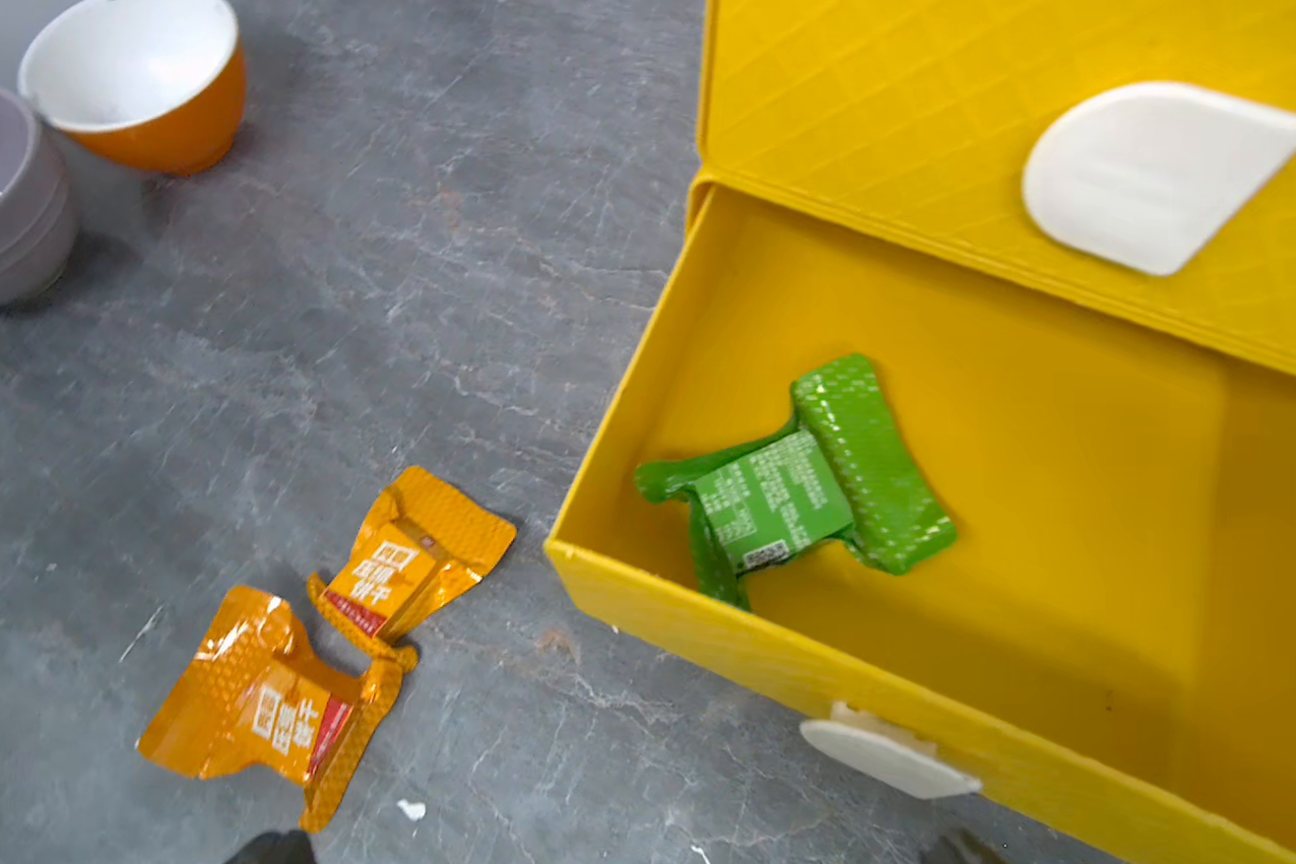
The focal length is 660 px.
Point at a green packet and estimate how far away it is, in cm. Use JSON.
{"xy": [826, 479], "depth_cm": 20.4}
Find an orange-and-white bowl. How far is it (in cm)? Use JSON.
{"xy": [131, 73], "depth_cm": 39.6}
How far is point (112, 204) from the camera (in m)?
0.40
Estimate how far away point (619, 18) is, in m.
0.45
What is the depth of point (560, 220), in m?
0.38
